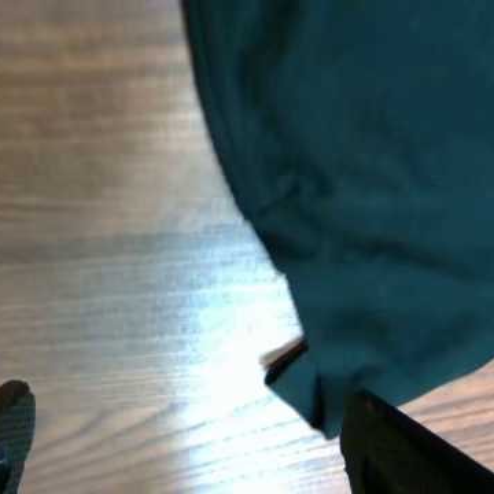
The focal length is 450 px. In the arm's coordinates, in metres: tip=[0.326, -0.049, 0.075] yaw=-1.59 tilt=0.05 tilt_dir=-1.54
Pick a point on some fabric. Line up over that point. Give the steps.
Fabric: pixel (419, 121)
Going straight down, the gripper lands at: (178, 238)
Error right in the picture ≈ 0.084 m
Error up in the picture ≈ 0.045 m
Picture right, in the arm's axes = (cos(yaw), sin(yaw)) = (cos(-1.59), sin(-1.59)) = (-0.019, -1.000)
Picture up, in the arm's axes = (-sin(yaw), cos(yaw)) = (1.000, -0.019)
Move = error right × picture right + error up × picture up = 0.084 × (-0.019, -1.000) + 0.045 × (1.000, -0.019) = (0.043, -0.085) m
Target = tip + move = (0.326, -0.049) + (0.043, -0.085) = (0.369, -0.134) m
Length of the move = √(0.043² + (-0.085)²) = 0.095 m
Lined up before moving (within 0.02 m)? 0.095 ≥ 0.02, so no
